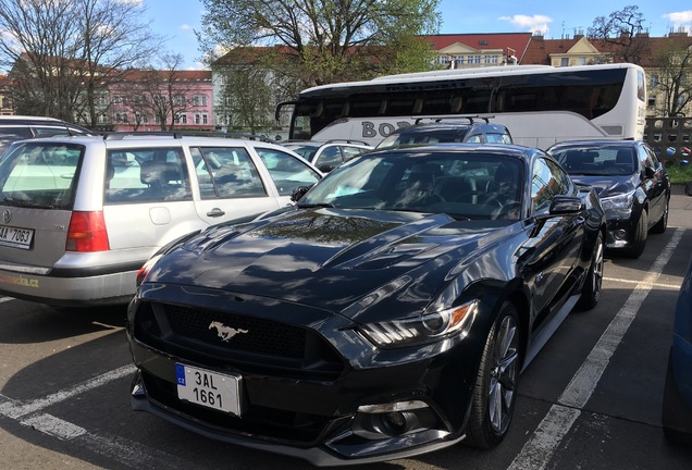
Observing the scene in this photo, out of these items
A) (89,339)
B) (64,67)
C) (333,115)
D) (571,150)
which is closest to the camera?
(89,339)

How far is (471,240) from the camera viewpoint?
305cm

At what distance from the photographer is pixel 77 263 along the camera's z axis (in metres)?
4.33

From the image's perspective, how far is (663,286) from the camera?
6.40 m

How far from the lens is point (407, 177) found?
4.07 m

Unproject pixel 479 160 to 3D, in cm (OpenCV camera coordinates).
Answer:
(96, -53, 405)

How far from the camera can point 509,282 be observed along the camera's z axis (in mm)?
2912

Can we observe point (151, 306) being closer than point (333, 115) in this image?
Yes

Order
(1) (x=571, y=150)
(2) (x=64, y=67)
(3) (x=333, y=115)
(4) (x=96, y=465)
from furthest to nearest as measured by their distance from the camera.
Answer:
(2) (x=64, y=67)
(3) (x=333, y=115)
(1) (x=571, y=150)
(4) (x=96, y=465)

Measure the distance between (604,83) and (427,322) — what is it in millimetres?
15653

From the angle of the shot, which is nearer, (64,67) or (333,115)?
(333,115)

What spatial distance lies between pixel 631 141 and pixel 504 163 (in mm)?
6170

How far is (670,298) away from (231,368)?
5.20m

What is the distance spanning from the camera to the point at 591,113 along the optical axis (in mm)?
15891

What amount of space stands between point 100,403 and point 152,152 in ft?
7.72

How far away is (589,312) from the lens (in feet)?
17.8

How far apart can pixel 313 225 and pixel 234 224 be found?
1.86ft

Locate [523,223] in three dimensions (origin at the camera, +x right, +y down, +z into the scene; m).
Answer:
(1.12, -0.07, 3.55)

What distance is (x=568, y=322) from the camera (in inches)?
202

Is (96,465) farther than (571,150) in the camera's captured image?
No

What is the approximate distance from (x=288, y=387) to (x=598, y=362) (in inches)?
111

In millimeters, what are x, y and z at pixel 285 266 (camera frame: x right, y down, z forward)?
(-291, 149, 2721)

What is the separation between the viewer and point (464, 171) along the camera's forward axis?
3984 millimetres
